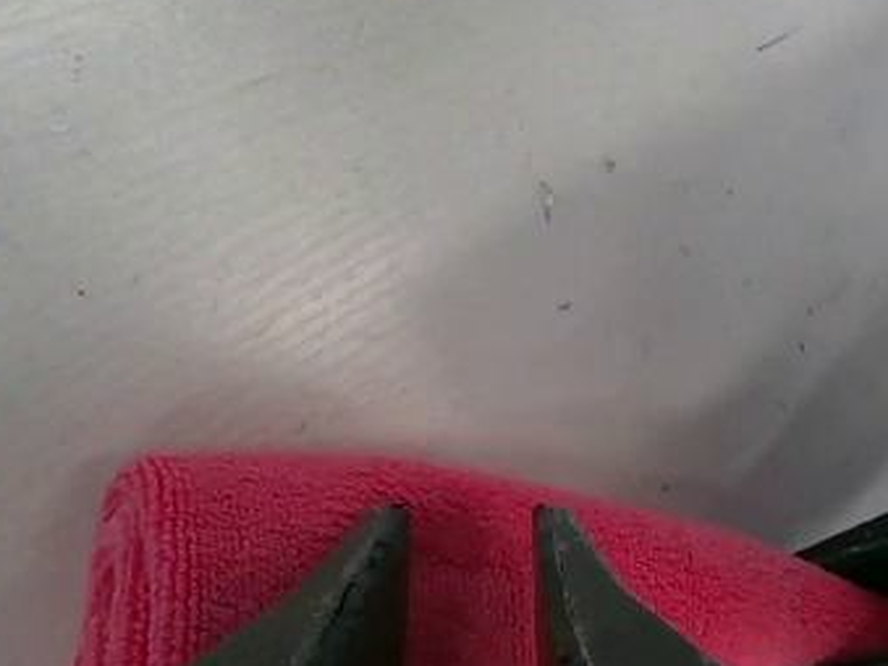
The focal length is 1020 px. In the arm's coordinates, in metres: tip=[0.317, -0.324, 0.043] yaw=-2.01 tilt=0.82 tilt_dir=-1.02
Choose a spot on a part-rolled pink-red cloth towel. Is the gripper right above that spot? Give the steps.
Part-rolled pink-red cloth towel: pixel (210, 536)
Going straight down, the gripper lands at: (461, 511)
Offset right in the picture: about -0.037 m
Offset up in the picture: about 0.004 m
Picture right, in the arm's axes = (cos(yaw), sin(yaw)) = (cos(-2.01), sin(-2.01)) = (-0.425, -0.905)
Picture up, in the arm's axes = (-sin(yaw), cos(yaw)) = (0.905, -0.425)
Move = offset right * picture right + offset up * picture up = -0.037 * (-0.425, -0.905) + 0.004 * (0.905, -0.425) = (0.019, 0.032) m
Goal = tip + move = (0.317, -0.324) + (0.019, 0.032) = (0.336, -0.292) m
Distance to move = sqrt(0.019^2 + 0.032^2) = 0.037 m
Lined up (within 0.02 m)? 0.037 >= 0.02, so no
